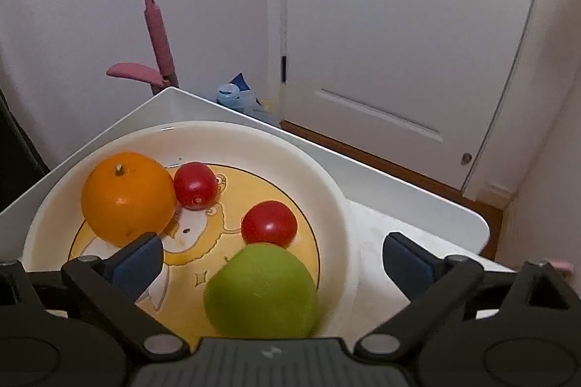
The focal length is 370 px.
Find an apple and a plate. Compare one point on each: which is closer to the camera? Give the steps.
Apple: at (259, 292), depth ≈ 14.8 cm
Plate: at (329, 193), depth ≈ 22.4 cm
Comparison: 14.8 < 22.4
Answer: apple
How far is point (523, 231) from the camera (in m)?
0.850
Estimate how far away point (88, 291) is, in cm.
7.2
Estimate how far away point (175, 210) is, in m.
0.224
